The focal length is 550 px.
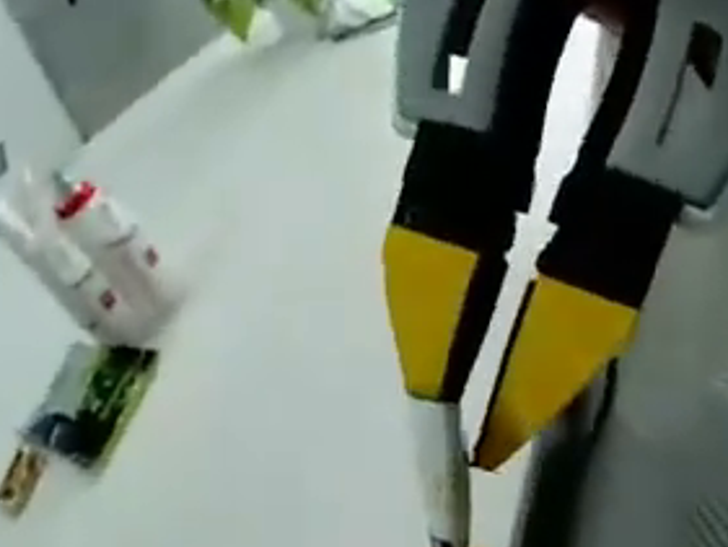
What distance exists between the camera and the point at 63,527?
33.0 cm

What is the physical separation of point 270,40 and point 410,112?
1218mm

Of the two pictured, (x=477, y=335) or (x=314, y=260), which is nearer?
(x=477, y=335)

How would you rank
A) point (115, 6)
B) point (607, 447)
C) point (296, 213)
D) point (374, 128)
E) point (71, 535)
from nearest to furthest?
1. point (607, 447)
2. point (71, 535)
3. point (296, 213)
4. point (374, 128)
5. point (115, 6)

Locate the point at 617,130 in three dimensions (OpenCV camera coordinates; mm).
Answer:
(46, -27, 92)

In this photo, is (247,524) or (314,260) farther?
(314,260)

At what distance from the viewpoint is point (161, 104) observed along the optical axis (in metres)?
1.149

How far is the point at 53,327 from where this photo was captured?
0.558 meters

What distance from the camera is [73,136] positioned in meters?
2.793

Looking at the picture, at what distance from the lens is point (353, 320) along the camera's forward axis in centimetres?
36.7

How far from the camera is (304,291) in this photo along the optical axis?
410 mm

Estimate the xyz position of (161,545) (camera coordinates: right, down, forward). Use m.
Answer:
(-0.129, 0.160, 0.290)

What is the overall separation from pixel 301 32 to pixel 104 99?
9.291ft

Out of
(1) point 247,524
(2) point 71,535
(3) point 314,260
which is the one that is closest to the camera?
(1) point 247,524

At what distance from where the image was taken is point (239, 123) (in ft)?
2.578

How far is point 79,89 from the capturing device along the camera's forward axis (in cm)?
325.6

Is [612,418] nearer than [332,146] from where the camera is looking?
Yes

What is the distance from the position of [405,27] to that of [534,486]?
0.694 feet

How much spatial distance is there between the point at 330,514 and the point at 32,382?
1.318 feet

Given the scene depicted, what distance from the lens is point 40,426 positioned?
424 mm

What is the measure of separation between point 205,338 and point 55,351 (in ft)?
0.756

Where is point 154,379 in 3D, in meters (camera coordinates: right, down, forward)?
(-0.168, 0.080, 0.407)

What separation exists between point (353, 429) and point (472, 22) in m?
0.242
